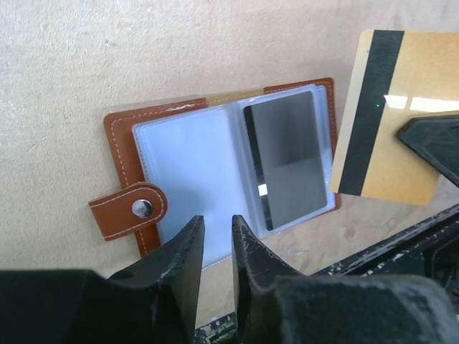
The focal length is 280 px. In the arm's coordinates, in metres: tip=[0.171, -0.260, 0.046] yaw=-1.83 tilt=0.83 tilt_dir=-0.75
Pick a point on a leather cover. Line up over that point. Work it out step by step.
Leather cover: at (118, 123)
Where the gripper would land: (203, 212)
Offset right in the image ~ -0.044 m
Offset up in the image ~ 0.052 m
Image right, in the arm's axes = (cos(yaw), sin(yaw)) = (cos(-1.83), sin(-1.83)) = (-0.256, -0.967)
Image up, in the arm's axes = (-sin(yaw), cos(yaw)) = (0.967, -0.256)
Move = offset right * image right + offset up * image up = -0.044 * (-0.256, -0.967) + 0.052 * (0.967, -0.256) = (0.062, 0.029) m
New position = tip + move = (0.171, -0.260) + (0.062, 0.029) = (0.233, -0.231) m
Distance to move = sqrt(0.062**2 + 0.029**2) = 0.068 m
Lined up to begin with (within 0.02 m)? 0.068 >= 0.02, so no
